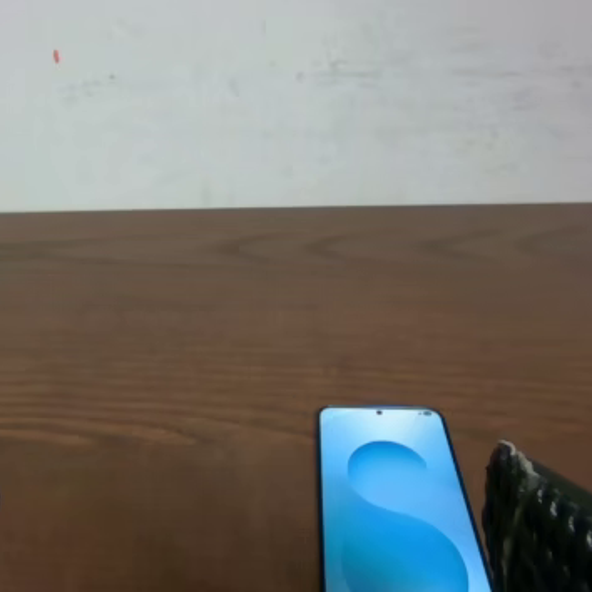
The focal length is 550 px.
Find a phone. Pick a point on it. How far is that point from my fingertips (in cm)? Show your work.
Where the fingertips would meet: pixel (237, 483), depth ≈ 9.5 cm
Phone: pixel (400, 544), depth ≈ 25.4 cm
Forward = object depth - fingertip depth = 25.4 - 9.5 = 15.9 cm
Right of the fingertips ≈ 7.5 cm
Down from the fingertips ≈ 8.5 cm
Total distance = sqrt(forward^2 + right^2 + down^2) = sqrt(15.9^2 + 7.5^2 + 8.5^2) = 19.5 cm
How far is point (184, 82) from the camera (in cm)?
55.1
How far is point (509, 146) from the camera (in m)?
0.578
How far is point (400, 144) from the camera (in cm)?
57.9
